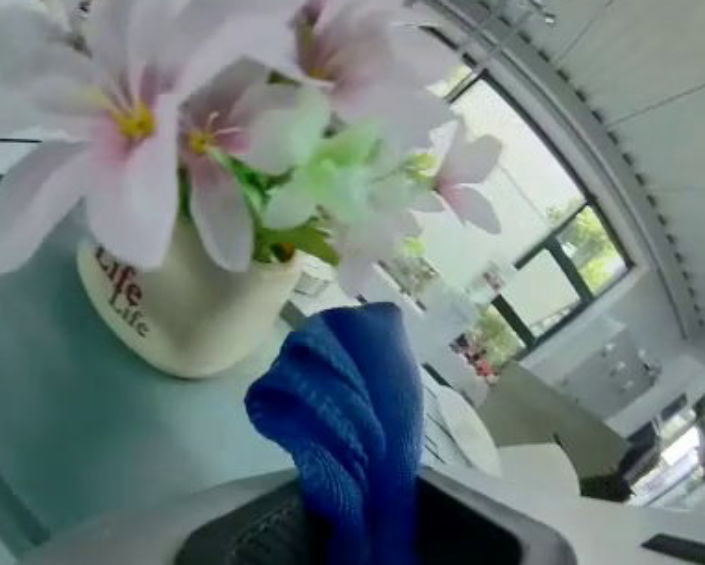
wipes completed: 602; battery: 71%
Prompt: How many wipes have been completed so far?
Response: 602 wipes

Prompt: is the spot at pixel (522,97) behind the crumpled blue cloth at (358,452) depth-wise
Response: Yes

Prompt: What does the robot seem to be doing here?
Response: Holding a blue cloth near a flowerpot

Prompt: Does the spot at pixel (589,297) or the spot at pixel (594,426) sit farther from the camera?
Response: The spot at pixel (589,297) is the farther one.

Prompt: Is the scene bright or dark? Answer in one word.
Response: Bright

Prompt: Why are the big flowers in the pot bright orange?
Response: They aren't; they're pale pink and white

